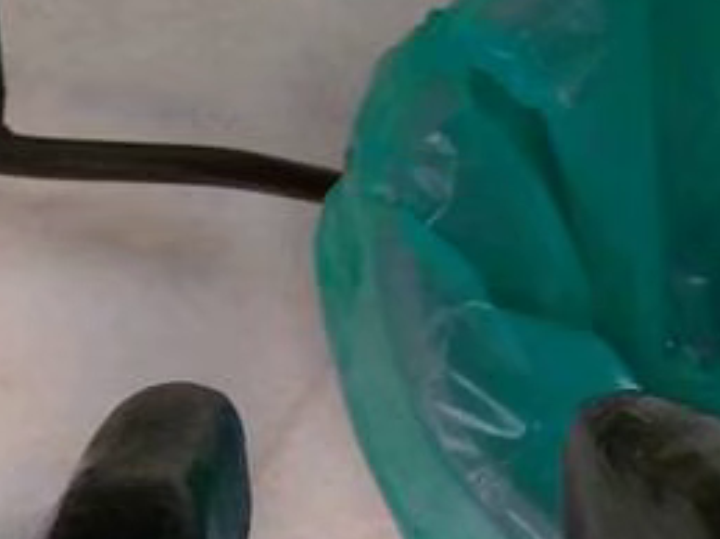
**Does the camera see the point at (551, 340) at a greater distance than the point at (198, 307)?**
No

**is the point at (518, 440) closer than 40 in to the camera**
Yes

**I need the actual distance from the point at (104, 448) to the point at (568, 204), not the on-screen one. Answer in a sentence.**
They're about 15.6 in apart.

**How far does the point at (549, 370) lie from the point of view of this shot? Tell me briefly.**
Roughly 16.1 in.

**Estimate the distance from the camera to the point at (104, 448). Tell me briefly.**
Somewhere near 3.1 in.

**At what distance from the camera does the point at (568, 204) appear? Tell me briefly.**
18.1 in or so.

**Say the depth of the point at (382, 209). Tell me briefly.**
Somewhere near 16.4 in.

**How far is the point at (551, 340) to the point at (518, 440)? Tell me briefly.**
Close to 1.7 in.

